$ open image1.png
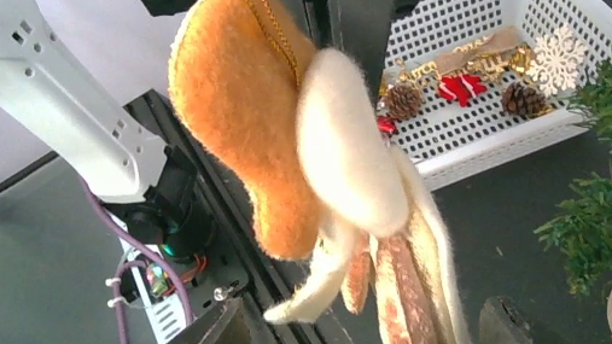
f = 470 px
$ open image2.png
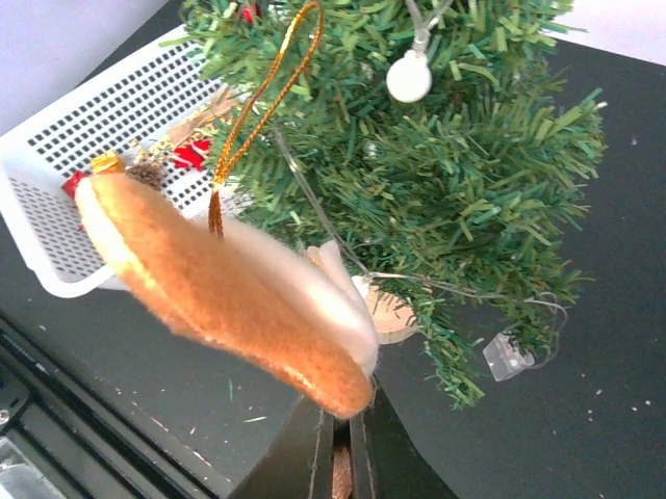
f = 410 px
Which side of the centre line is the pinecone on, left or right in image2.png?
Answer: Left.
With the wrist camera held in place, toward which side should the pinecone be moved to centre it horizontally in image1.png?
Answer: Left.
